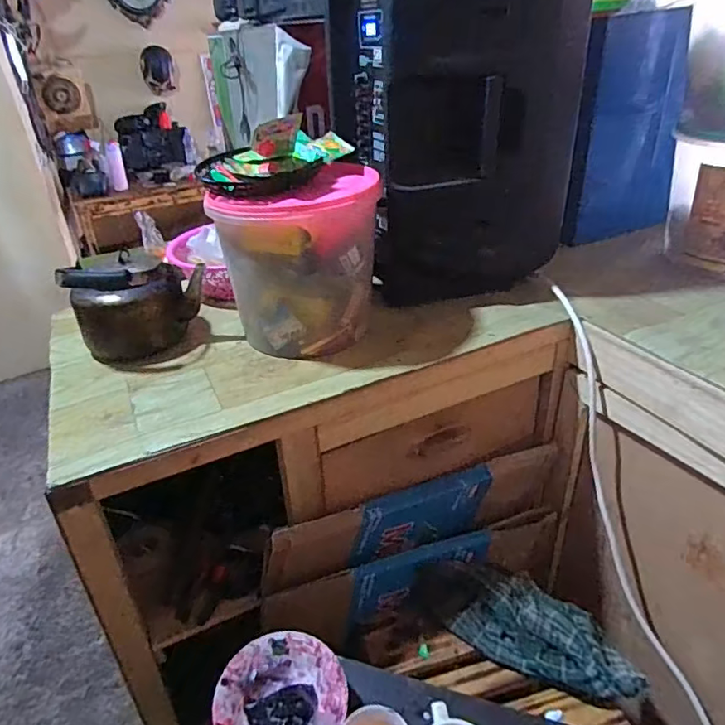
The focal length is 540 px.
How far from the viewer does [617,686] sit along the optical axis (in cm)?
81.7

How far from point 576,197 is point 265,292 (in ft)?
2.190

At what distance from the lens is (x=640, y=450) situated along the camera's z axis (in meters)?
0.880

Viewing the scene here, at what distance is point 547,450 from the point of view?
97.1cm

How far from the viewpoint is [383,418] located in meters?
0.808

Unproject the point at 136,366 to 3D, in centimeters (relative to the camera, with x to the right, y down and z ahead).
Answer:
(-36.0, 0.6, 83.4)

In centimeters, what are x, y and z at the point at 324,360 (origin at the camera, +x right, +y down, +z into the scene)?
(-6.0, -0.3, 81.6)

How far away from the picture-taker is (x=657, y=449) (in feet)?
2.763

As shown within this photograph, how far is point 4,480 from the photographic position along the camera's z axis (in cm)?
218.9

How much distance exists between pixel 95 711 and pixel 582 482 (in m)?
1.353

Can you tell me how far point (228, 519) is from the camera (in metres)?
0.893

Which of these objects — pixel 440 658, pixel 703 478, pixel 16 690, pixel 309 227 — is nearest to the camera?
pixel 309 227

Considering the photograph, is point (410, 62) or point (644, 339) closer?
point (410, 62)

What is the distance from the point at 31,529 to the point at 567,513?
1.915 m

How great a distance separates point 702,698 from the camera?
0.912 m

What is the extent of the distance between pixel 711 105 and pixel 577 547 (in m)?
0.790

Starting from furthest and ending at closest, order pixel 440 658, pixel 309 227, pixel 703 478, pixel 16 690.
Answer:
pixel 16 690
pixel 440 658
pixel 703 478
pixel 309 227

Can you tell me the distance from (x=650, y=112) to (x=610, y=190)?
17.1 cm

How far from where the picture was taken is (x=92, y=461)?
25.44 inches

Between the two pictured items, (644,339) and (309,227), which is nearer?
(309,227)

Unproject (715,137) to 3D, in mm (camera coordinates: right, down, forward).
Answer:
(563, -364, 910)

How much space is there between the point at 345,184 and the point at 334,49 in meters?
0.272
